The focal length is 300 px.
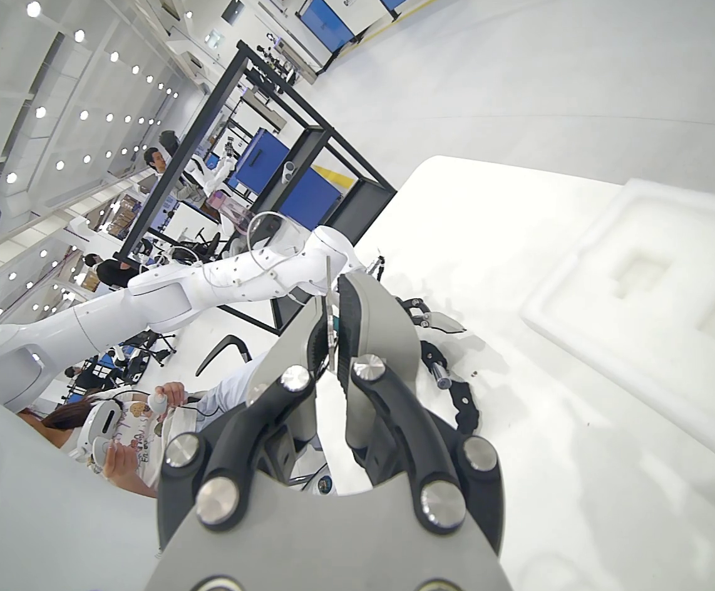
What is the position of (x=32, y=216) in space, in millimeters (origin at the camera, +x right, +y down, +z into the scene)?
(-5153, -1256, 4111)

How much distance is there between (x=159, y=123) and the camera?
5.32 m

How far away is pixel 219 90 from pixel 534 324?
1.15m

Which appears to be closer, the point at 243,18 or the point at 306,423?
the point at 306,423

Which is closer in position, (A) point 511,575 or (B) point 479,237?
(A) point 511,575

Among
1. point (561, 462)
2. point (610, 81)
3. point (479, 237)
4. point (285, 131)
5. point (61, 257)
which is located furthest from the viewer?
point (61, 257)

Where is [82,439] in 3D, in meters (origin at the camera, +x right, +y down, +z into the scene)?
(-0.705, 0.371, 0.684)

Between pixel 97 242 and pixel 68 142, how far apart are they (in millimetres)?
1640

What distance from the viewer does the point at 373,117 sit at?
9.628 feet

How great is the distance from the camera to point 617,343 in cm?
28.7

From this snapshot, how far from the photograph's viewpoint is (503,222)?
49.5 cm

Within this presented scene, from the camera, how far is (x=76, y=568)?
0.885 feet

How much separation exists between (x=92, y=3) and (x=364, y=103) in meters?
3.53

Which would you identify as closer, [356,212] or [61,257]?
[356,212]

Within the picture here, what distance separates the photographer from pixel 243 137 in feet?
12.76

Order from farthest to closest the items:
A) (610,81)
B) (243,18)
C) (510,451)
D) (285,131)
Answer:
1. (243,18)
2. (285,131)
3. (610,81)
4. (510,451)

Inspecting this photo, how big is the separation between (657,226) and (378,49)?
499.3cm

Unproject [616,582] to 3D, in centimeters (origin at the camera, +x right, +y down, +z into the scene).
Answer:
(22.4, 24.7, 22.9)

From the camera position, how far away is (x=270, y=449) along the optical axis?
0.07 meters

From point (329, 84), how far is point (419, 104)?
3.35 meters

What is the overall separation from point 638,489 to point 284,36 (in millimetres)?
6735

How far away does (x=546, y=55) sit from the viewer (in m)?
1.51

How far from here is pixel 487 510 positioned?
63mm
